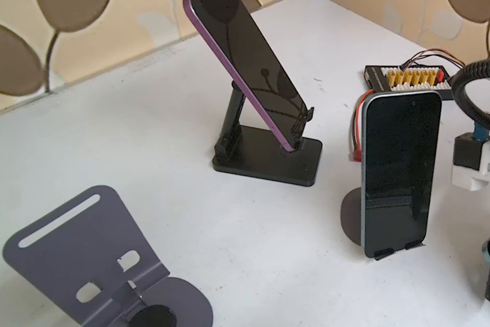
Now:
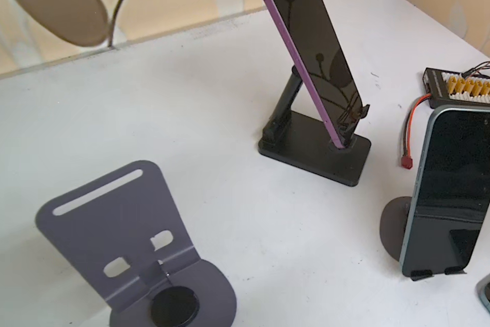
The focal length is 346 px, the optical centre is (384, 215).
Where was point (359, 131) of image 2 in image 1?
[308, 134]
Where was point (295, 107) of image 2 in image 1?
[243, 121]
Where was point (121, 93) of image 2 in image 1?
[66, 135]
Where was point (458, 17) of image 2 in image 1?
[391, 15]
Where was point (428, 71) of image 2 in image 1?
[368, 68]
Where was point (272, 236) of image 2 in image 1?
[239, 244]
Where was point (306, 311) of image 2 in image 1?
[281, 306]
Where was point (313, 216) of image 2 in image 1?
[276, 219]
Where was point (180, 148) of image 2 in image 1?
[136, 178]
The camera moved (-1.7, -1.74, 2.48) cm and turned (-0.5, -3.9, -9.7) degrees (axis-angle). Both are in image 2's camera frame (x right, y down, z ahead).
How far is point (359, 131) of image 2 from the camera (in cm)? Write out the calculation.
Same point in image 1: (308, 134)
Lens distortion: small, but non-square pixels can throw off triangulation
Estimated depth: about 43.2 cm
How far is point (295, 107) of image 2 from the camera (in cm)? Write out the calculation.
Same point in image 1: (243, 121)
Lens distortion: small, but non-square pixels can throw off triangulation
Estimated depth: about 42.8 cm
